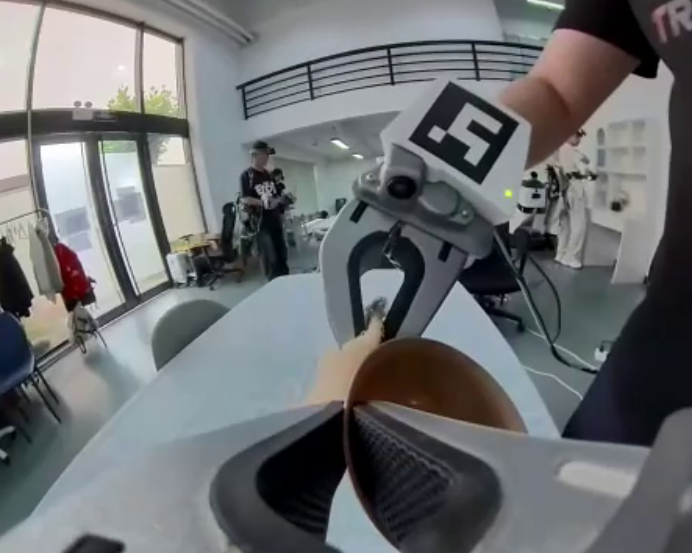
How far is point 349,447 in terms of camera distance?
7.4 centimetres

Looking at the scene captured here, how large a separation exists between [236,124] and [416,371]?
213.89 inches

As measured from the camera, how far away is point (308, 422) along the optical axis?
0.065m

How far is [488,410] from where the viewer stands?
12.6cm

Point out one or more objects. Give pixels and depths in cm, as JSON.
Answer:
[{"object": "bowl", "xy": [438, 386], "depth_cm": 14.3}]

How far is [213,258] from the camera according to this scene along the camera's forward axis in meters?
3.264

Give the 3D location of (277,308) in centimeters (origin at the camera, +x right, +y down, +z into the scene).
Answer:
(-21.8, 10.1, 72.7)

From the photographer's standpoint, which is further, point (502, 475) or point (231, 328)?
point (231, 328)

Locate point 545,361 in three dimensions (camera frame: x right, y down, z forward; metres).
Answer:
(1.357, 0.569, 1.257)

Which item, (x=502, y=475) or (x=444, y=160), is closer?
(x=502, y=475)

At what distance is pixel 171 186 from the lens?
10.503ft

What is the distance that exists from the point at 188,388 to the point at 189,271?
3.515m

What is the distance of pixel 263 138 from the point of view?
4.208m

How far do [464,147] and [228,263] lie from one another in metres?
3.821

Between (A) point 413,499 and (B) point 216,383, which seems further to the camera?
(B) point 216,383

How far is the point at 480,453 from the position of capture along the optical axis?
4.3 centimetres

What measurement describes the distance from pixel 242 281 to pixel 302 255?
4.279 ft

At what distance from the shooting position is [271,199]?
2.458 meters
